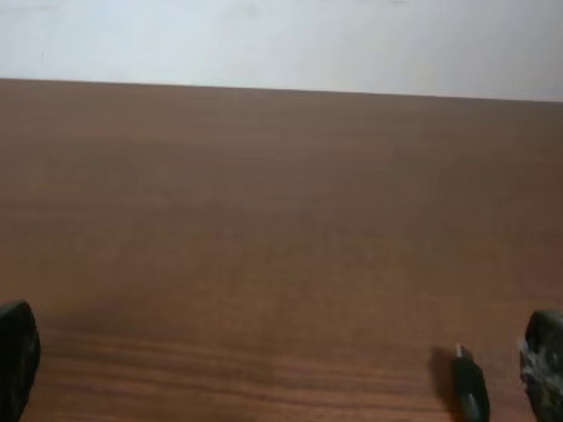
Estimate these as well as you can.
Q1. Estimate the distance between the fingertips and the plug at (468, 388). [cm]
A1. ~20.7 cm.

